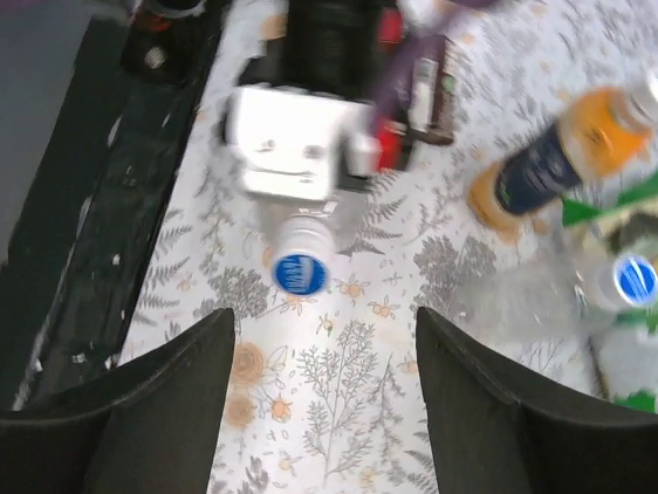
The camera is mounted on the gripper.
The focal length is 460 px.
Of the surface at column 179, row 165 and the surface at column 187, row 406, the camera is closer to the surface at column 187, row 406.
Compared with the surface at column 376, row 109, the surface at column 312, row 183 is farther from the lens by 3.2 cm.
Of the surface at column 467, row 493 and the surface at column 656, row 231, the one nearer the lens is the surface at column 467, row 493.
